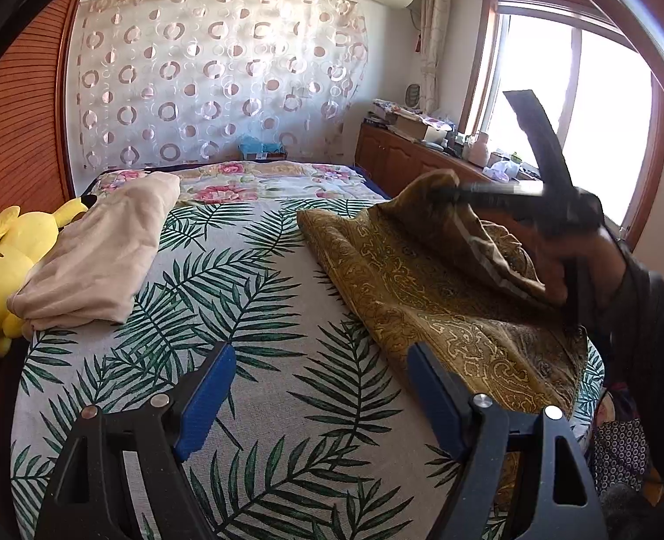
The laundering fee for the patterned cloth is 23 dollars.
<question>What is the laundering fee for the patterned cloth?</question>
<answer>23 dollars</answer>
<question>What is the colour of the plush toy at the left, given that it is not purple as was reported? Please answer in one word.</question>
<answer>Yellow</answer>
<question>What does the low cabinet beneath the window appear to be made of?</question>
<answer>The cabinet appears to be made of wood.</answer>
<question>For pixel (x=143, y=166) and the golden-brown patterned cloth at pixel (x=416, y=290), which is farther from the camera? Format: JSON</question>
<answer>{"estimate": "pixel (x=143, y=166)"}</answer>
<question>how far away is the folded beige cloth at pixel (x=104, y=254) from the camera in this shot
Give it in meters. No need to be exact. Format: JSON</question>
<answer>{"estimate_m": 0.19}</answer>
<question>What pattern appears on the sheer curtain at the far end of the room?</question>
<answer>The curtain is decorated with rings and round dots.</answer>
